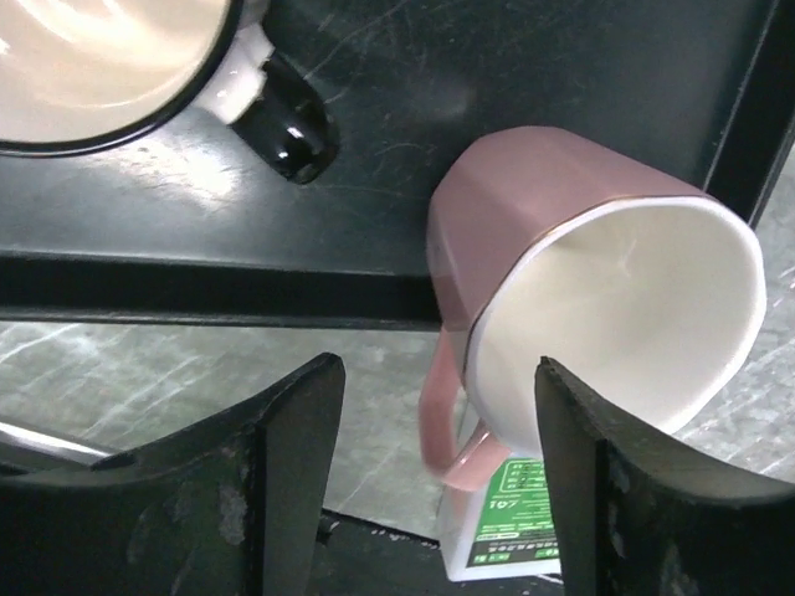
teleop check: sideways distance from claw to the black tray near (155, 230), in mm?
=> 113 millimeters to the left
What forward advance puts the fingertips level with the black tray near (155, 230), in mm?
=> Approximately 71 millimeters
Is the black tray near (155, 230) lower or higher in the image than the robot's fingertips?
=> Higher
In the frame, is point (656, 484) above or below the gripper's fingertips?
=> Below
